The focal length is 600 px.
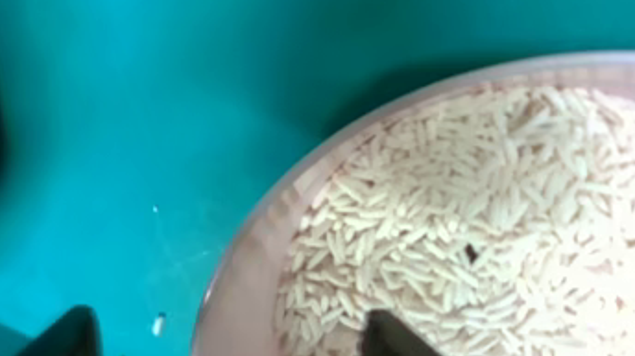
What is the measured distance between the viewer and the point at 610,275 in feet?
0.431

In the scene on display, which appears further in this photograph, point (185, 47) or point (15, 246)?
point (15, 246)

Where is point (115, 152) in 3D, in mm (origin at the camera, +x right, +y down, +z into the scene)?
(-51, -6, 145)

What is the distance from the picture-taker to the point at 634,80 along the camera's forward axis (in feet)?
0.378

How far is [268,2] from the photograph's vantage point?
0.130 metres

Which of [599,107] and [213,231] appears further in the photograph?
[213,231]

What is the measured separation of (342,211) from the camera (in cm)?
13.4

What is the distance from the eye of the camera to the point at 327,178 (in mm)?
133

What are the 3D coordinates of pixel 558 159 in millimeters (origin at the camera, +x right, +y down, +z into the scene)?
(46, -4, 126)

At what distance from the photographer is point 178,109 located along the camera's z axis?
0.460ft

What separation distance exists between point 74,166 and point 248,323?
0.197 feet

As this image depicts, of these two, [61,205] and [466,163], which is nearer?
[466,163]

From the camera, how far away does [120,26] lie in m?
0.135

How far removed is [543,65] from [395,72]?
2.9 centimetres

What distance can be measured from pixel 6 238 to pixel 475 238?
0.395ft

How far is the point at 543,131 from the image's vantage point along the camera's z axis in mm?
124

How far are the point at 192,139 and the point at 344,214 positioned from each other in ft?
0.132

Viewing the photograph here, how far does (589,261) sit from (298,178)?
0.199ft

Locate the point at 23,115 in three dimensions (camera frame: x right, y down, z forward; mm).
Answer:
(-76, -16, 145)

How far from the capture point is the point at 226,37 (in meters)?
0.134

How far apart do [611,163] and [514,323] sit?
38mm
